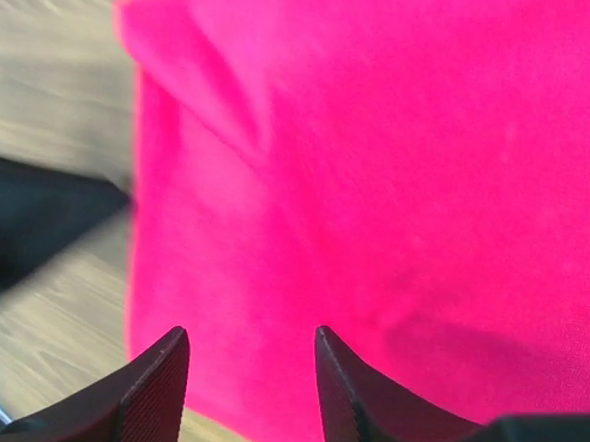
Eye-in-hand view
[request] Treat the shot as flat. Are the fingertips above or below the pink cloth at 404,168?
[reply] below
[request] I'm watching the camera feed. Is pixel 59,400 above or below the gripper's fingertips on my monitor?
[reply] below
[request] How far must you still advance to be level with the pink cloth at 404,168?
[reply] around 6.2 cm
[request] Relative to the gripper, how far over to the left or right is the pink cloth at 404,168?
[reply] right 5.7 cm
